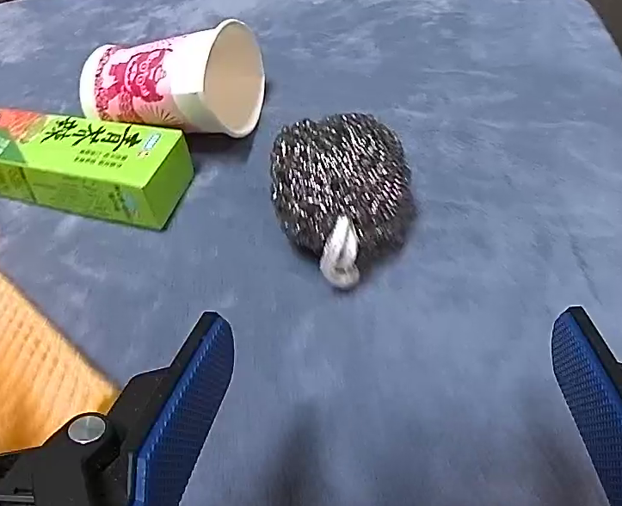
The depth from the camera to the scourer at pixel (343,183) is 8 in.
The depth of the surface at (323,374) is 8 in.
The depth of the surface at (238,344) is 8 in.
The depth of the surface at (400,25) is 13 in.
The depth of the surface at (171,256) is 9 in.
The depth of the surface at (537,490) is 6 in.
